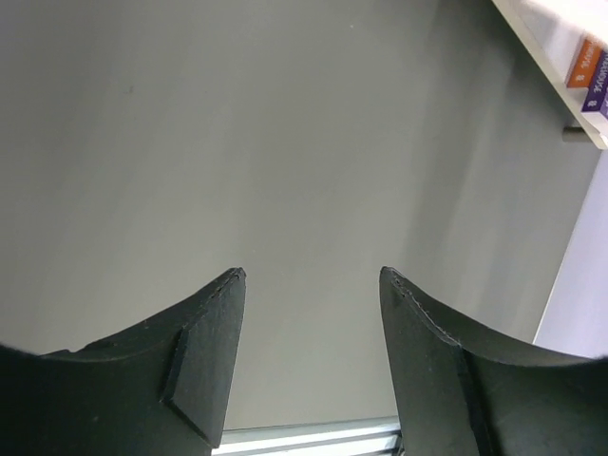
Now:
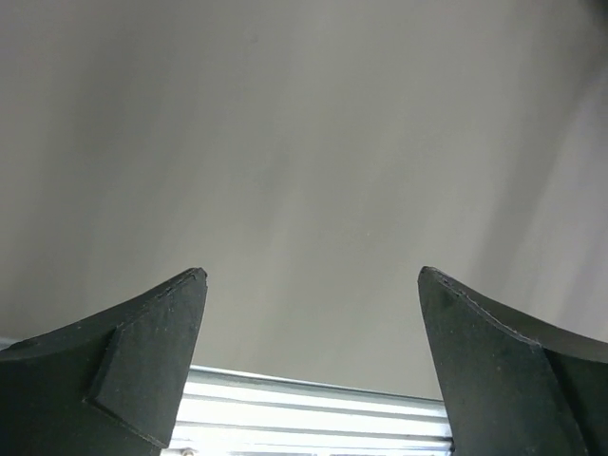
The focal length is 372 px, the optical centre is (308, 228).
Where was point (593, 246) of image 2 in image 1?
[506, 250]
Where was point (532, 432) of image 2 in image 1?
on the gripper
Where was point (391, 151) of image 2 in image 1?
[299, 188]
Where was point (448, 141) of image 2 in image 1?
[358, 171]
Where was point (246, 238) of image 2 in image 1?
[149, 299]
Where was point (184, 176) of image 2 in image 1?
[66, 244]
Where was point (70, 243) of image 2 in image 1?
out of view
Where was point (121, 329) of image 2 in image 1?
on the gripper
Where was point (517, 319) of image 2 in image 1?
on the gripper
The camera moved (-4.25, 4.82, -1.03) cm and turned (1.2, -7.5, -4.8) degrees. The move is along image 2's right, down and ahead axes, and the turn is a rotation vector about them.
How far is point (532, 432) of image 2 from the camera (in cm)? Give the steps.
Match in image 1: it moves with the camera, so can't triangulate
Depth ≈ 7.2 cm
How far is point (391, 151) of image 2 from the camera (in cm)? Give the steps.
Match in image 1: (299, 188)
Lens distortion: small
Corrected for the turn = (299, 188) rotated by (-1.2, 7.5, 4.8) degrees = (351, 197)
Parallax in y = 197 - 151 = 46 px
Pixels from centre = 197 - 228 = -31 px
Depth = (focal length × move down - pixels from centre × move ahead) / parallax = (372 × 4.82 - (-31) × (-1.03)) / 46 = (1793.04 - 31.93) / 46 = 1761.11 / 46 = 38.3 cm
